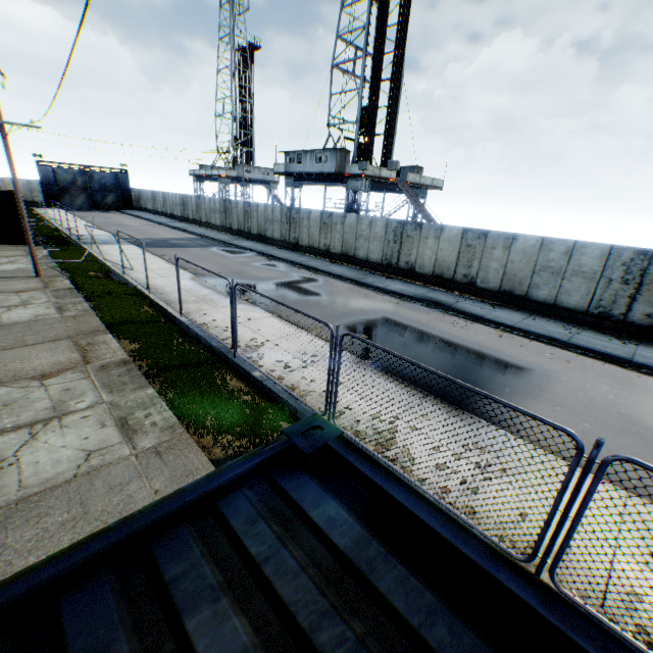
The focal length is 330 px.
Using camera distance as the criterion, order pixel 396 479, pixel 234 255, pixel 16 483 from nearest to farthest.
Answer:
pixel 396 479
pixel 16 483
pixel 234 255

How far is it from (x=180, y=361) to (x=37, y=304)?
23.9 ft

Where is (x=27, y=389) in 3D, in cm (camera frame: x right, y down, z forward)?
(-643, 135, 701)

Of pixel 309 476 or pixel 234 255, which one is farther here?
pixel 234 255

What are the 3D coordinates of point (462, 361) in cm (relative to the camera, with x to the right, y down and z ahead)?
(432, 112, 1036)

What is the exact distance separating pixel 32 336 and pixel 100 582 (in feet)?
36.4

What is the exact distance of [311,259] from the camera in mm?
24031

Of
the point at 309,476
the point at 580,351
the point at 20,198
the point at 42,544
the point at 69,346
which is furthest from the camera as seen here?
the point at 20,198

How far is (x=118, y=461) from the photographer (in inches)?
212

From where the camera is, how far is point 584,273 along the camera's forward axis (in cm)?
1379

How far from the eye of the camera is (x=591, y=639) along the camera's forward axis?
42.3 inches

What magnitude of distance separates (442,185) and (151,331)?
34388 millimetres

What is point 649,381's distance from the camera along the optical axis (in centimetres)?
1009

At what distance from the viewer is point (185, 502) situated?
1430 mm

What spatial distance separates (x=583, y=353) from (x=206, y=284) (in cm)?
1583

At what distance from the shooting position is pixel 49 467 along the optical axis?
5.17 metres

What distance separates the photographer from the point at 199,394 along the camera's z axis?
739cm

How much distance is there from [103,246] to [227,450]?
23137 millimetres

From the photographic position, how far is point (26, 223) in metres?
13.9

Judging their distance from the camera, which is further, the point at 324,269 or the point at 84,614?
the point at 324,269

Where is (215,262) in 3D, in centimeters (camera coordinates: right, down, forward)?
(-727, -419, 2145)

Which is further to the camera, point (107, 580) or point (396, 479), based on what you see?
point (396, 479)

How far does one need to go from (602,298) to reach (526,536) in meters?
13.0
